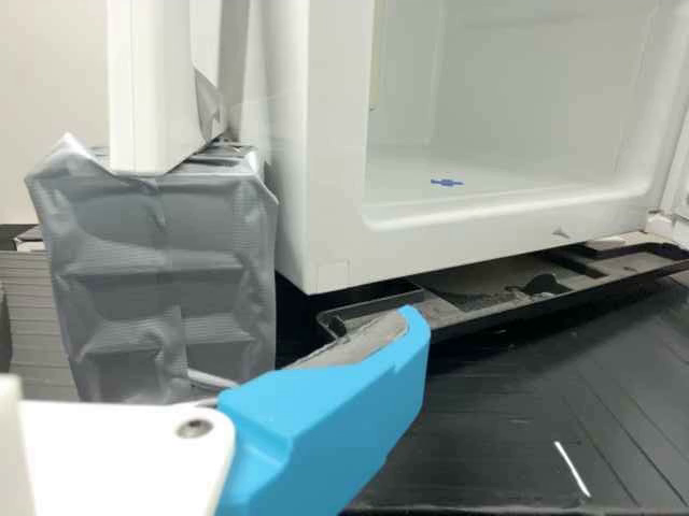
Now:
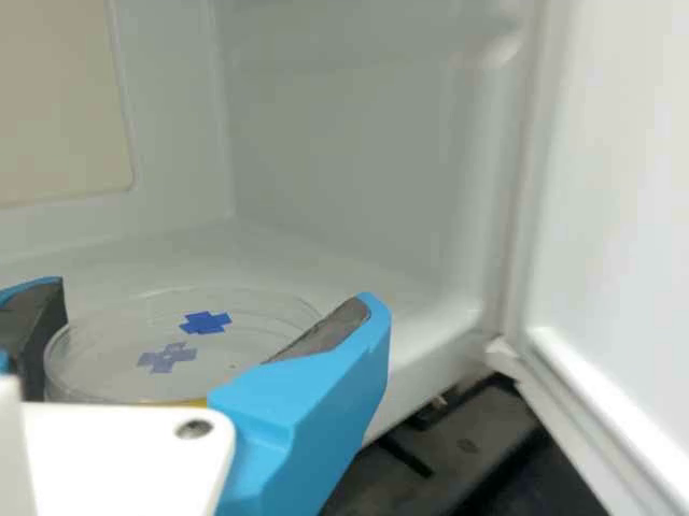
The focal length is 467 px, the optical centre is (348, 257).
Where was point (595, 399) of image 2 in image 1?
out of view
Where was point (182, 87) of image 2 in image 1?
[413, 42]
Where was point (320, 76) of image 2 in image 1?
[535, 29]
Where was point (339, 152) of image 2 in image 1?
[542, 84]
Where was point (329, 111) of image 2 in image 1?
[539, 54]
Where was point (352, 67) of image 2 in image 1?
[567, 21]
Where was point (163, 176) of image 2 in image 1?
[388, 107]
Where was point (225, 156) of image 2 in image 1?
[430, 97]
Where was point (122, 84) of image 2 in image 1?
[377, 36]
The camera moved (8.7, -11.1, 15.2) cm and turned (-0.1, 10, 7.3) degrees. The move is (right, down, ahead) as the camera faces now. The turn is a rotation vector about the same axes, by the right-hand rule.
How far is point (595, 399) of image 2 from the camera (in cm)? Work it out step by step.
Match in image 1: out of view, so can't triangulate
Estimated depth ≈ 18.0 cm
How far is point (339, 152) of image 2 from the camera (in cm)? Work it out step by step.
Match in image 1: (542, 84)
Lens distortion: small
With the camera's turn undone = (542, 84) rotated by (0.1, -10, -7.3) degrees = (430, 75)
Parallax in x = 430 - 339 = 91 px
Pixels from centre = 430 - 348 = 82 px
Depth = (focal length · move right - pixels from centre · move ahead) / parallax = (467 · 8.7 - 82 · 15.2) / 91 = (4062.9 - 1246.4) / 91 = 2816.5 / 91 = 31.0 cm
